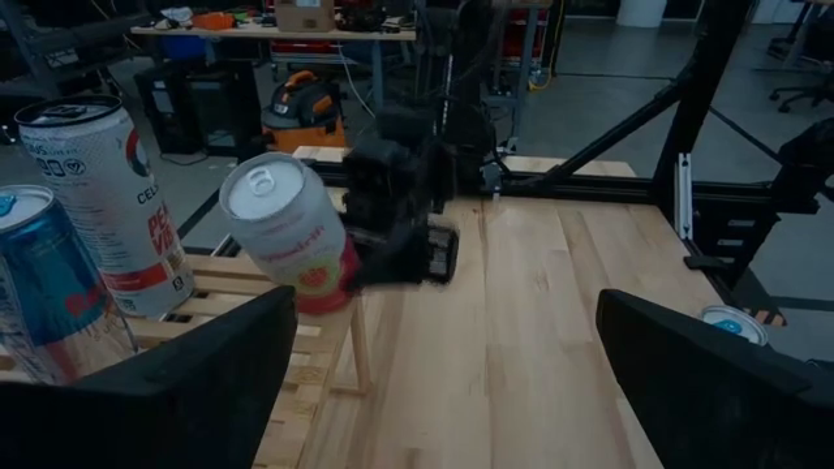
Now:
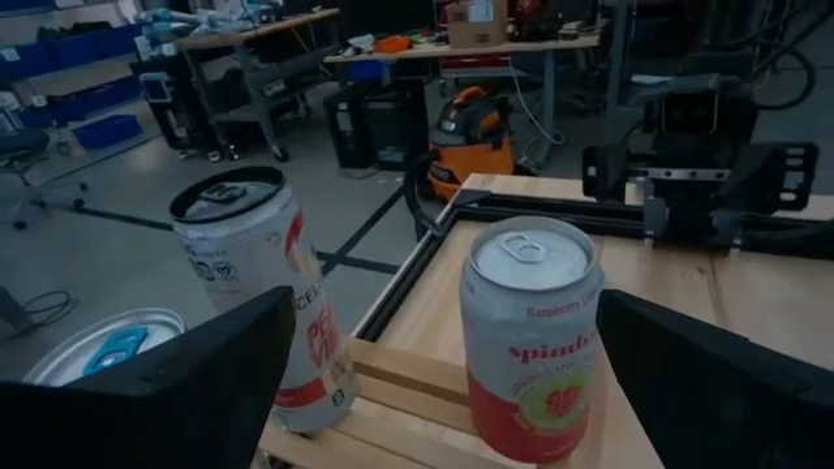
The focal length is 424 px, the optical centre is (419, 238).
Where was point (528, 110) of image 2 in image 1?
[360, 97]
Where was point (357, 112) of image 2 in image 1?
[178, 92]
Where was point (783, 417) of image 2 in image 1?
on the gripper
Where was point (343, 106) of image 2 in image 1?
[160, 84]
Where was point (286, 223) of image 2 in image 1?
[125, 133]
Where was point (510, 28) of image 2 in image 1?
[337, 16]
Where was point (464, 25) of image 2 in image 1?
[291, 8]
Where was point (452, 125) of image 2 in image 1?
[285, 108]
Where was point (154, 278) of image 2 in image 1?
out of view
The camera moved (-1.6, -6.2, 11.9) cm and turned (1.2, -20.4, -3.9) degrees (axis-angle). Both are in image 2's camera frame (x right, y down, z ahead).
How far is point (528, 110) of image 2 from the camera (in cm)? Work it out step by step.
In image 1: (360, 97)
Lens distortion: small
Without the rotation = (360, 97) rotated by (-1.2, 20.4, 3.9) degrees = (522, 106)
Disparity in x = 522 − 528 = -6 px, too small to triangulate
Depth ≈ 335.8 cm
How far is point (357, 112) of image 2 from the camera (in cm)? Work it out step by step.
In image 1: (178, 92)
Lens distortion: small
Without the rotation = (178, 92) rotated by (-1.2, 20.4, 3.9) degrees = (360, 109)
Disparity in x = 360 − 357 = 3 px, too small to triangulate
Depth ≈ 297.7 cm
